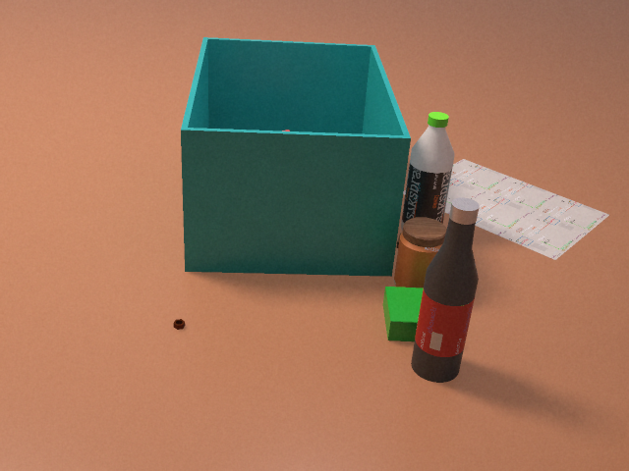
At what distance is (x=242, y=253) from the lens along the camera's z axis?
1.086m

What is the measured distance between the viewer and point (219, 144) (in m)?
0.997

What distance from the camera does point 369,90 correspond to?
1349 mm

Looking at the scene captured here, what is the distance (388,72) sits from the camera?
190.0cm

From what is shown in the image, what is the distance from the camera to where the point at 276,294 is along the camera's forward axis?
1062 mm

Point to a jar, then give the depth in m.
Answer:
(417, 250), 1.035 m

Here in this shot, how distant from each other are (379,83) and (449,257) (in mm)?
465

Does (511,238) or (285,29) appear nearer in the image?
(511,238)

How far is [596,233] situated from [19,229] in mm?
923

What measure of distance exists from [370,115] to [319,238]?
340 millimetres

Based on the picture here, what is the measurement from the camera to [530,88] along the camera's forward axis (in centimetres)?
186.0

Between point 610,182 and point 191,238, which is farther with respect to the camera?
point 610,182

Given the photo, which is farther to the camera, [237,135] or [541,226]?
[541,226]

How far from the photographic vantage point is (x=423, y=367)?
0.925 metres

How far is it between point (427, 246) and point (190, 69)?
3.292 ft

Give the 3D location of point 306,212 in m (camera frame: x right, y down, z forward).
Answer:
(-0.012, -0.032, 1.056)

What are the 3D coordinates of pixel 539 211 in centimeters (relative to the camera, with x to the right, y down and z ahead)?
(38.8, -4.2, 132.0)

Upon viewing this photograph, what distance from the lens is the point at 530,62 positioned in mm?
2040
